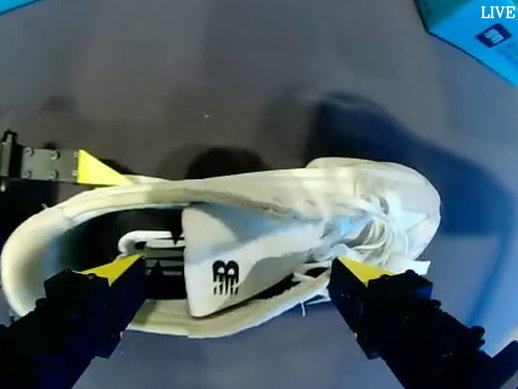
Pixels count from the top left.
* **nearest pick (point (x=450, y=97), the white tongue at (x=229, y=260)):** The white tongue at (x=229, y=260).
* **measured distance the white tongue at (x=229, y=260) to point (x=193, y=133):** 12.2 centimetres.
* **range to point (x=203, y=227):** 9.6 centimetres.
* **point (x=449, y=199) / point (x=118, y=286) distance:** 33.0 centimetres.
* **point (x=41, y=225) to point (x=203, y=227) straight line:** 6.9 centimetres.
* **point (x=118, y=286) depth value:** 7.7 centimetres.
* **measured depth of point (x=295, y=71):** 20.4 centimetres.
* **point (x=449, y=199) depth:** 25.0 centimetres.
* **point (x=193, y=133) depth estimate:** 18.8 centimetres.
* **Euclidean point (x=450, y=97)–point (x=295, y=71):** 22.8 centimetres.
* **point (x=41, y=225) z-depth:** 7.6 centimetres.
